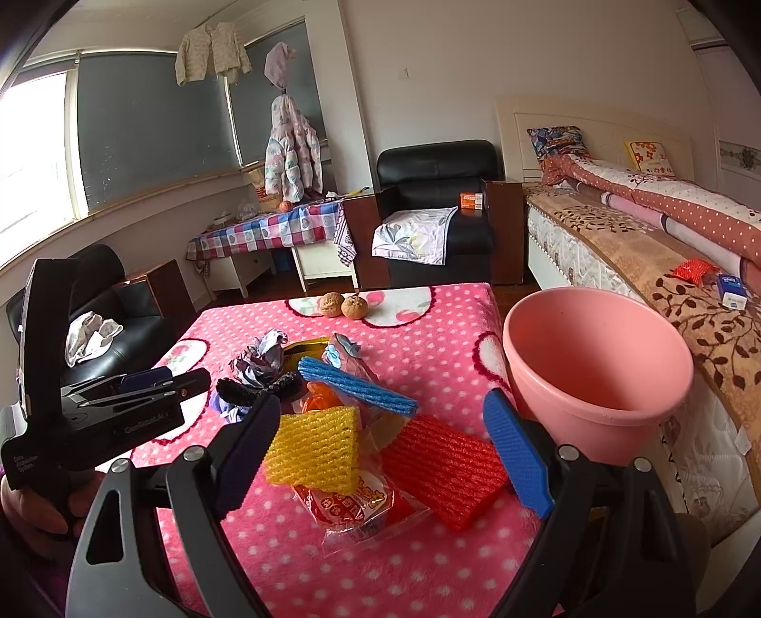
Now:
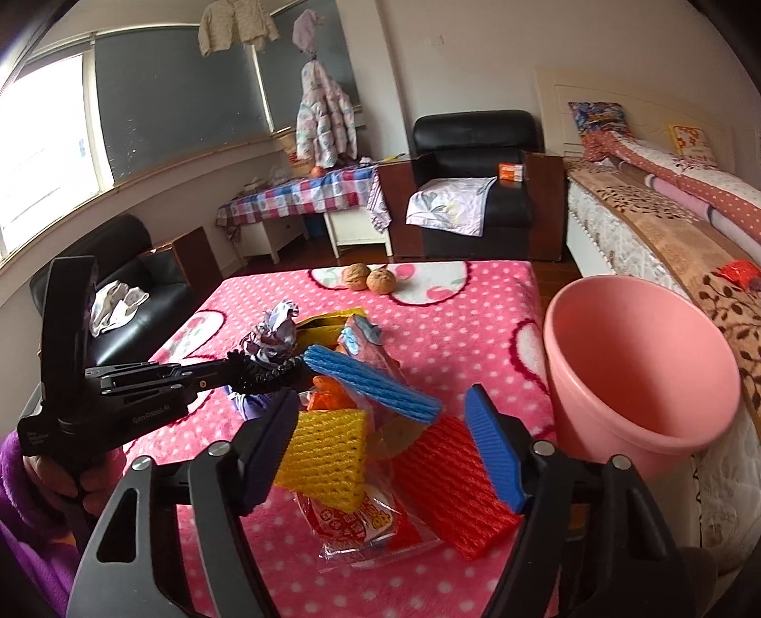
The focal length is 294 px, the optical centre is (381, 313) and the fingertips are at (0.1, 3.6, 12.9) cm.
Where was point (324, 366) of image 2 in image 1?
[317, 372]
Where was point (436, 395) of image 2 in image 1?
[412, 398]
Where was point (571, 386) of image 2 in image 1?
[529, 378]
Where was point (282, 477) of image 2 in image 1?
[284, 473]
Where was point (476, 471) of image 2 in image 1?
[453, 454]
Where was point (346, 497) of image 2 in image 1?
[344, 481]
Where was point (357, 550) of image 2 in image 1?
[356, 528]
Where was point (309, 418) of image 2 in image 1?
[306, 417]
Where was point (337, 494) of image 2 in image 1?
[336, 478]
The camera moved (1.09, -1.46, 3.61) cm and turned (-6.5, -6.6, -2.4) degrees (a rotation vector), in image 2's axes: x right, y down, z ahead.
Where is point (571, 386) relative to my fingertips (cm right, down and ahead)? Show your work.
Same point in image 1: (529, 378)
Lens distortion: too large to triangulate
Depth ≈ 16.6 cm
Right of the camera ≈ 13.0 cm
Down from the camera ≈ 5.0 cm
Offset = (right, down, depth) - fingertips = (13.0, 5.0, 16.6) - (0.1, 3.6, 12.9) = (12.9, 1.4, 3.7) cm
Would the fingertips close on that exact spot? no
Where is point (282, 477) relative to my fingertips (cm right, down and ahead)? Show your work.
Same point in image 1: (284, 473)
Lens distortion: large, but it has little effect on this depth
Without the rotation = (284, 473) rotated by (6.5, 6.6, 2.4) degrees = (319, 425)
Parallax in y = 425 - 477 = -52 px
Pixels from centre = 425 - 313 = 112 px
Depth = (focal length * move down - pixels from centre * move ahead) / parallax = (294 * (-1.46) - 112 * 3.61) / (-52) = (-429.24 - 404.32) / (-52) = -833.56 / (-52) = 16.0 cm
Right of the camera ≈ -6.4 cm
Down from the camera ≈ 10.6 cm
Offset = (right, down, depth) - fingertips = (-6.4, 10.6, 16.0) - (0.1, 3.6, 12.9) = (-6.5, 7.0, 3.1) cm
Would the fingertips close on that exact spot? no
